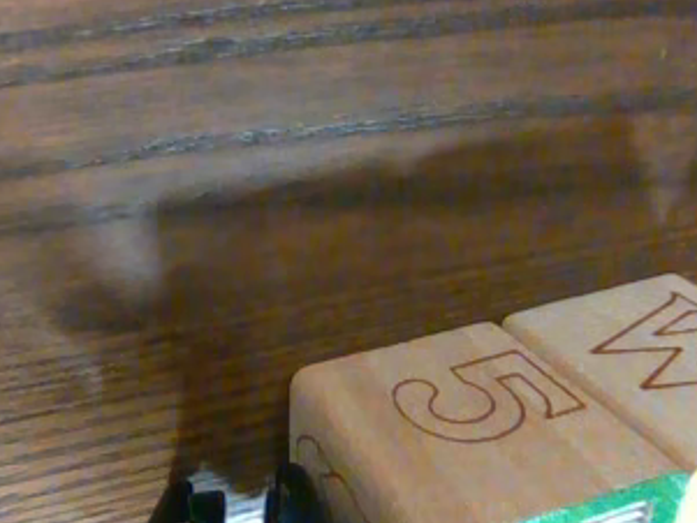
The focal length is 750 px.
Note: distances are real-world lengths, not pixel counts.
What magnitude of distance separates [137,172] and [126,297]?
14mm

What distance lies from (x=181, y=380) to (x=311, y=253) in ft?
0.07

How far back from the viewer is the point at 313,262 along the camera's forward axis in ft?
0.29

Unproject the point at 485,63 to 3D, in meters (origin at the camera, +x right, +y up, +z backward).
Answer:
(0.015, 0.022, -0.088)

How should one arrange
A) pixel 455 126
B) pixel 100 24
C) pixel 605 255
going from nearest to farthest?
pixel 100 24 → pixel 455 126 → pixel 605 255

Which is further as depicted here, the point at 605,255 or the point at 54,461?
the point at 605,255

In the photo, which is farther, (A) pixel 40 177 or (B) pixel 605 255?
(B) pixel 605 255

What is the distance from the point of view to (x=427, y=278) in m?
0.10

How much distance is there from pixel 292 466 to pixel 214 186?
0.118 ft

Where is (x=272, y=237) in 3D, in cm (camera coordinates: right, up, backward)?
(-0.9, 0.3, -8.5)

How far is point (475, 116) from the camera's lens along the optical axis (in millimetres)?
91

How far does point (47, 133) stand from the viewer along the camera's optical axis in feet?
0.23

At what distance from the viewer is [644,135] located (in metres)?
0.10

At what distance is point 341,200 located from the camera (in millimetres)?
87

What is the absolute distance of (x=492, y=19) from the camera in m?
0.09

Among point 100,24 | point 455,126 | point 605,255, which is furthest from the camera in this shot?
point 605,255

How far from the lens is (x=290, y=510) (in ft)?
0.26

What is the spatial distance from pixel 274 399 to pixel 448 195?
1.30 inches

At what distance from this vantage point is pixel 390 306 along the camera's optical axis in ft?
0.32

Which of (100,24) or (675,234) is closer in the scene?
(100,24)

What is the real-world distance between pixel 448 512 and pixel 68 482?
0.04 metres

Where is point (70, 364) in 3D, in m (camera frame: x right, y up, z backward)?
(-0.031, -0.011, -0.080)
